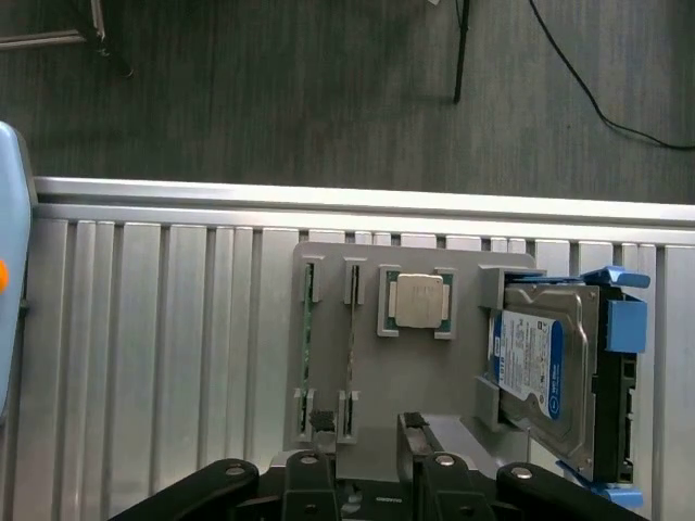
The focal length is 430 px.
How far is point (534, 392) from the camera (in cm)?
27.5
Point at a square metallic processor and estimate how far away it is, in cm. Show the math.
Position in the image: (418, 292)
Edges: (418, 327), (420, 275)
Size in the image = √((420 - 418)² + (327 - 275)²) = 52 px
Real size ≈ 4.2 cm
Distance = focal length · real size / size in the image = 430 · 4.2 / 52 = 34.7 cm
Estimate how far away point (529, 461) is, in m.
0.367
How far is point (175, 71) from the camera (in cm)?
120.9
